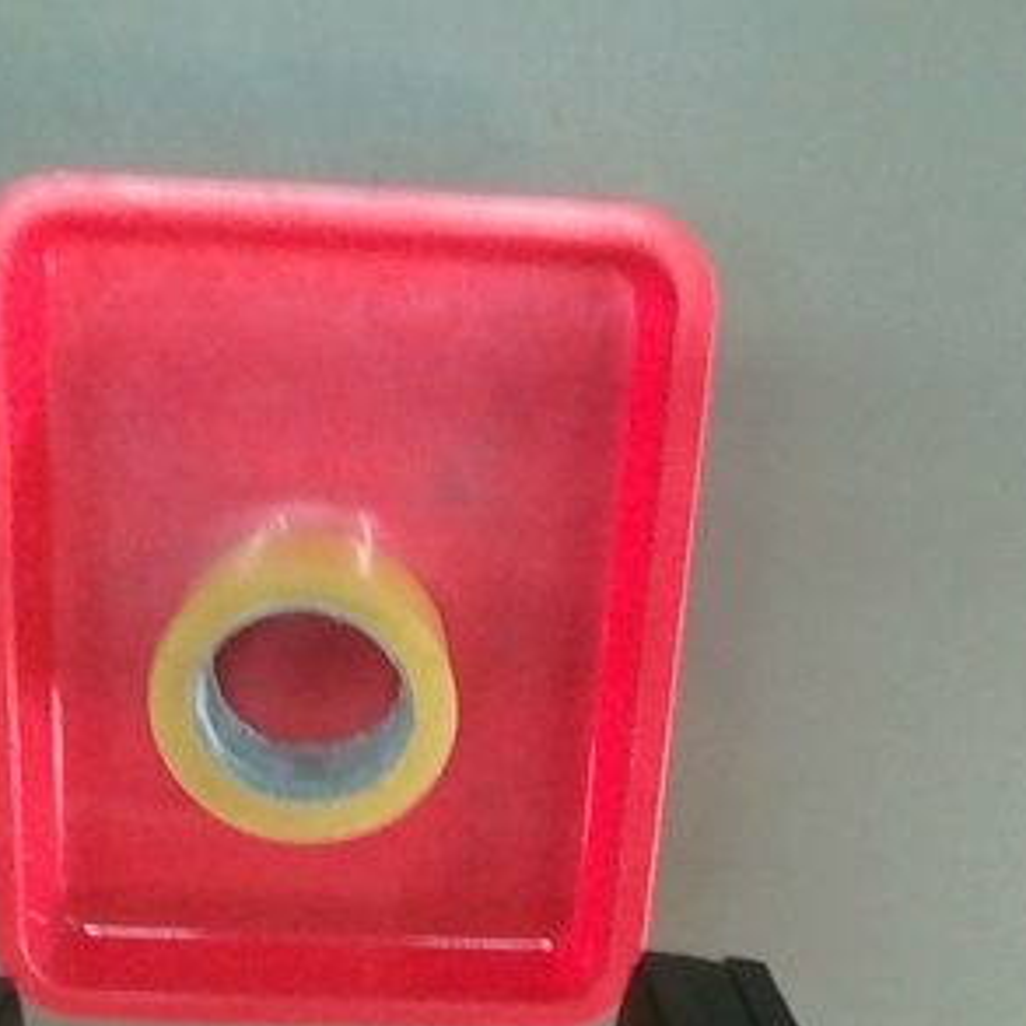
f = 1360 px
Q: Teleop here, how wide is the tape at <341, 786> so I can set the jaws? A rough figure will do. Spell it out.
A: eleven centimetres
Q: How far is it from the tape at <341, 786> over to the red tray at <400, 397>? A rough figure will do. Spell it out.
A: fifteen centimetres
